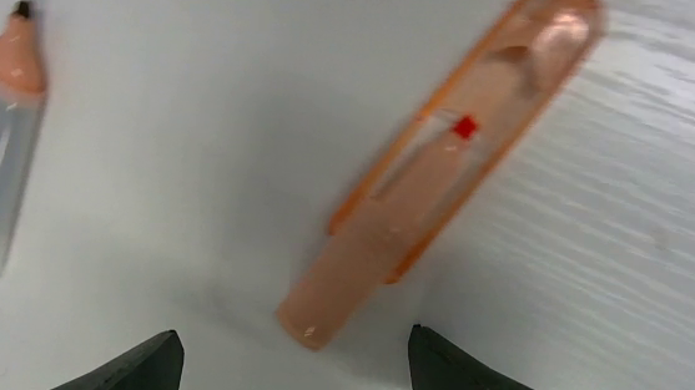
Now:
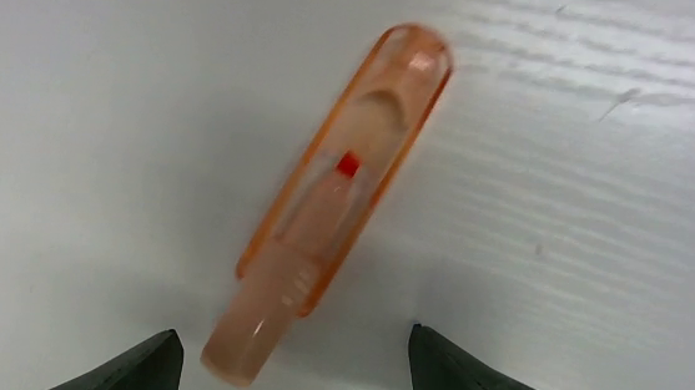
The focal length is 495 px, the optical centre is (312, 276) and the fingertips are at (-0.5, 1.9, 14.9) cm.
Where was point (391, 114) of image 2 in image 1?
[523, 76]
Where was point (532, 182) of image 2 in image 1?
[668, 168]
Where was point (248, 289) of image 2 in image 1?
[336, 249]
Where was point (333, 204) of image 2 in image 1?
[444, 167]
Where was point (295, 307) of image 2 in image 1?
[382, 272]
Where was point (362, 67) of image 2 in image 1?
[500, 22]
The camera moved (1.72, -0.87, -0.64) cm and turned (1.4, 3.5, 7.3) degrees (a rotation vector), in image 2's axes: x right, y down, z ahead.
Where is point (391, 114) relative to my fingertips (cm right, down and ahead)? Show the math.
Match in image 1: (523, 76)
Lens distortion: small
With the camera's turn undone = (523, 76) rotated by (-1.4, -3.5, -7.3) degrees = (461, 72)
Shift in x = 461 - 391 = 70 px
Pixels from centre = 461 - 312 = 149 px
Depth = (focal length * move right - pixels from centre * move ahead) / shift = (495 * 1.72 - 149 * (-0.64)) / 70 = (851.4 - (-95.36)) / 70 = 946.76 / 70 = 13.5 cm
Right of the camera = (x - centre x) * depth / focal length = (391 - 312) * 13.5 / 495 = 2.2 cm
Down from the camera = (y - centre y) * depth / focal length = (114 - 276) * 13.5 / 495 = -4.4 cm
From the fingertips = (right, down, depth) - fingertips = (2.2, -4.4, 13.5) - (-0.5, 1.9, 14.9) = (2.7, -6.3, -1.4) cm
Between the fingers? no
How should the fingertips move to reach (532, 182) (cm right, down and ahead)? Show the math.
Match in image 1: (668, 168)
Lens distortion: small
With the camera's turn undone = (668, 168) rotated by (-1.4, -3.5, -7.3) degrees = (607, 144)
Shift in x = 607 - 532 = 75 px
Pixels from centre = 607 - 312 = 295 px
Depth = (focal length * move right - pixels from centre * move ahead) / shift = (495 * 1.72 - 295 * (-0.64)) / 75 = (851.4 - (-188.8)) / 75 = 1040.2 / 75 = 13.9 cm
Right of the camera = (x - centre x) * depth / focal length = (532 - 312) * 13.9 / 495 = 6.2 cm
Down from the camera = (y - centre y) * depth / focal length = (182 - 276) * 13.9 / 495 = -2.6 cm
From the fingertips = (right, down, depth) - fingertips = (6.2, -2.6, 13.9) - (-0.5, 1.9, 14.9) = (6.7, -4.5, -1.0) cm
Between the fingers? no
